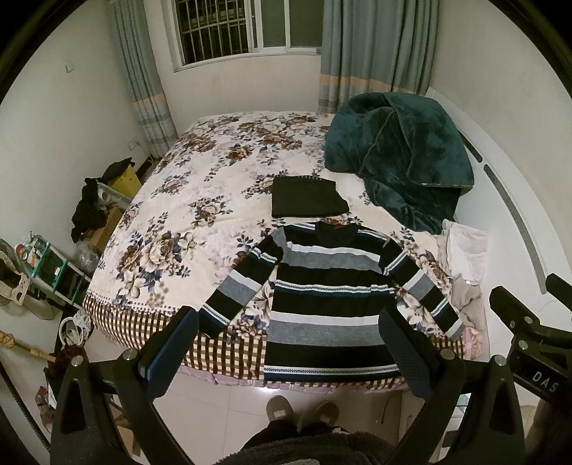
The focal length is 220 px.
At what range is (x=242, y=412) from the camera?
93.6 cm

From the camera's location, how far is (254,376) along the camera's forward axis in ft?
2.028

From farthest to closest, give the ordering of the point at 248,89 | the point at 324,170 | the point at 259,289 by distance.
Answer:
the point at 248,89 > the point at 324,170 > the point at 259,289

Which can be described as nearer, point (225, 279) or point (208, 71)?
point (225, 279)

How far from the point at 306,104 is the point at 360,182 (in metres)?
1.040

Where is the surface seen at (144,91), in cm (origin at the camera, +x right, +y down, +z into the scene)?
(-141.8, -151.8, 146.4)

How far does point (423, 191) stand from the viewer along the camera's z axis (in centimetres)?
95.0

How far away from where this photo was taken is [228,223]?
949mm

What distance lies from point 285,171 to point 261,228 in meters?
0.369

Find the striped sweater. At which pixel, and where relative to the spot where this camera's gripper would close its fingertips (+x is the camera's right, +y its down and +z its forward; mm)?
(322, 293), offset (133, 153, 666)

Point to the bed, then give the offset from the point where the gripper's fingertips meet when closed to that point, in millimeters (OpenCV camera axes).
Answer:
(186,186), offset (-550, -345, 970)

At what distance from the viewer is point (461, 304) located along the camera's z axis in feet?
2.240

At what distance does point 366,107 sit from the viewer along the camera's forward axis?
111.8 centimetres

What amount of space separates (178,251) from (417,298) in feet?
3.388

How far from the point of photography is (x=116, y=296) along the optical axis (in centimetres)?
74.4

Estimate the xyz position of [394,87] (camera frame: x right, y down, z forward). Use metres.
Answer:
(0.840, -1.207, 1.240)

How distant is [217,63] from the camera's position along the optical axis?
1.382m

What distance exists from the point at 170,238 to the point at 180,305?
0.328 m

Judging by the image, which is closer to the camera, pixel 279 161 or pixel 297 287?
pixel 297 287

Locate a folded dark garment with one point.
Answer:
(307, 197)
